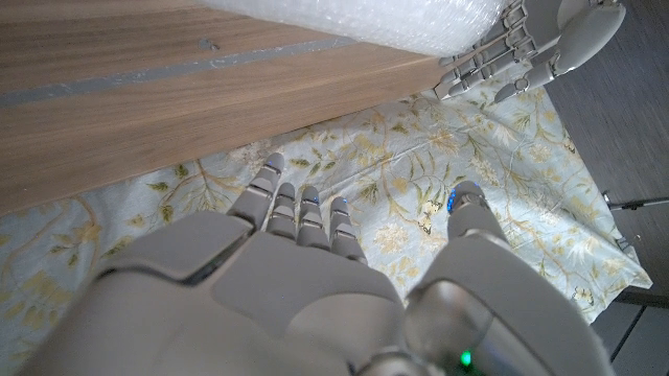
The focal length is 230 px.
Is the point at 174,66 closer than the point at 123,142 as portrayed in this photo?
Yes

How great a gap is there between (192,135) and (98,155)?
0.129 meters

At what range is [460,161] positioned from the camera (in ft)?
2.151

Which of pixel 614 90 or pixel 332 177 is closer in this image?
pixel 332 177

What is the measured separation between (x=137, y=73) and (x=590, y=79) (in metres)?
2.007

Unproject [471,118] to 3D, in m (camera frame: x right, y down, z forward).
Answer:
(0.426, -0.230, 0.742)

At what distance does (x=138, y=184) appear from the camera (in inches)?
18.30

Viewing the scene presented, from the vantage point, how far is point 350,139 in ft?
1.990

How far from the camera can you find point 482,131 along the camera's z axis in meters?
0.739

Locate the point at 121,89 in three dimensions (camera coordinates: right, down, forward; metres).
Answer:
(-0.252, -0.115, 0.270)

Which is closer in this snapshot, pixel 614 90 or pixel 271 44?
pixel 271 44

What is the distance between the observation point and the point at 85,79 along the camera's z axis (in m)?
0.242

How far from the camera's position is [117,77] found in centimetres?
25.6

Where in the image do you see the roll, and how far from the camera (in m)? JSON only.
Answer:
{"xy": [355, 21], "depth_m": 0.167}

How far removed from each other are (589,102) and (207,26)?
190.7cm

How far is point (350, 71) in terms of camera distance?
1.501 ft

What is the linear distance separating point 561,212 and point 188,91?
0.998m

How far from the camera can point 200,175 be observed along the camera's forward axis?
0.503 meters
